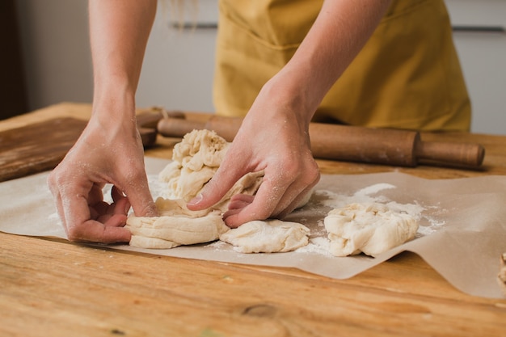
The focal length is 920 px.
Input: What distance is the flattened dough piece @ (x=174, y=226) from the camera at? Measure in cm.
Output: 92.1 centimetres
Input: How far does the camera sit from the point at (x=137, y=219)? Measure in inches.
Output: 36.8 inches
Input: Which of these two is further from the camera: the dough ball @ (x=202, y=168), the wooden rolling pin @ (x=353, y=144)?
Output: the wooden rolling pin
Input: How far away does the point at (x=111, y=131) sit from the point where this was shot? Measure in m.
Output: 0.970 metres
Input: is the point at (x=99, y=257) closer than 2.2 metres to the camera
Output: yes
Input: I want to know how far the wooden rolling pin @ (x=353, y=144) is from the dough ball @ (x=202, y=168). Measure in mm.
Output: 251 millimetres
